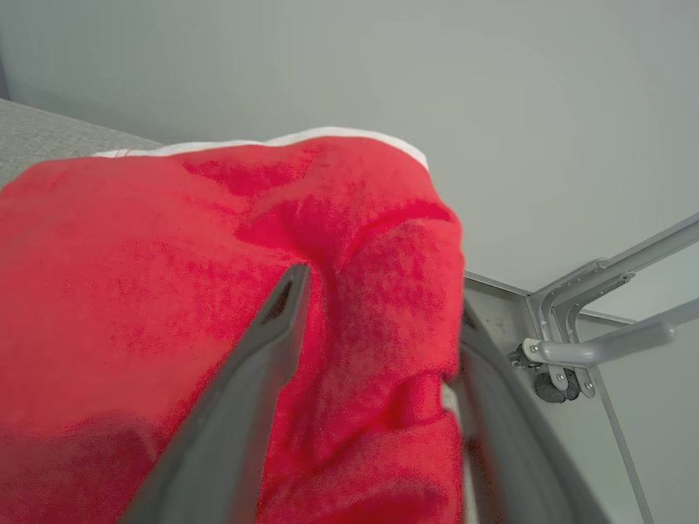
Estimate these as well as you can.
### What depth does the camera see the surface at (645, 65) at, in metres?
0.380 metres

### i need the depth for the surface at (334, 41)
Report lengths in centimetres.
36.7 centimetres

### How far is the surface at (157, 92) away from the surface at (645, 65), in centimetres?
54.9 centimetres

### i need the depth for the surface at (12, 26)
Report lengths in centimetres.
33.9 centimetres

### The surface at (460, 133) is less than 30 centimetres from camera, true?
nope

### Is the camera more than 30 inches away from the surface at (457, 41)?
nope

